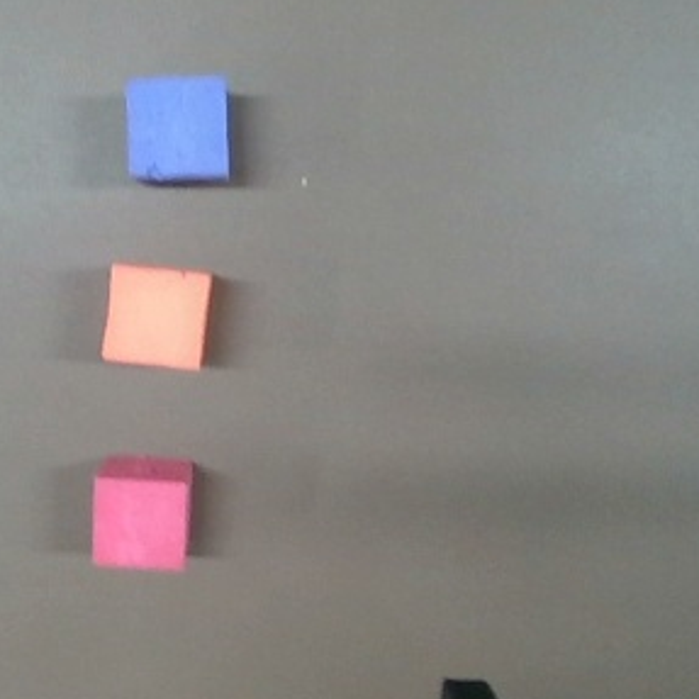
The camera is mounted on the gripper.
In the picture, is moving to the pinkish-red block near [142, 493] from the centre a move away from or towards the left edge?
towards

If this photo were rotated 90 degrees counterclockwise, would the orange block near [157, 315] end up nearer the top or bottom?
bottom

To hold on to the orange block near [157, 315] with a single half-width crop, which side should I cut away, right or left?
right

